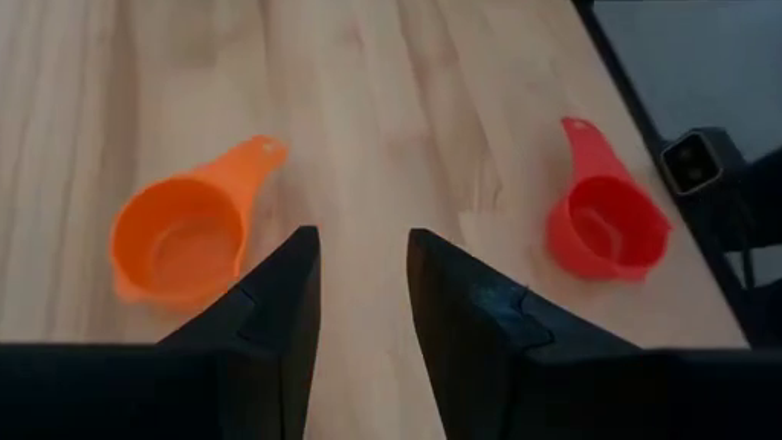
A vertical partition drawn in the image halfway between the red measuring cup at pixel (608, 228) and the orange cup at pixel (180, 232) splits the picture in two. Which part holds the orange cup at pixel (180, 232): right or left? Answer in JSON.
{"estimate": "left"}
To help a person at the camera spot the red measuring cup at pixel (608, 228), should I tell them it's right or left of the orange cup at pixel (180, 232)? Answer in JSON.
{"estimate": "right"}
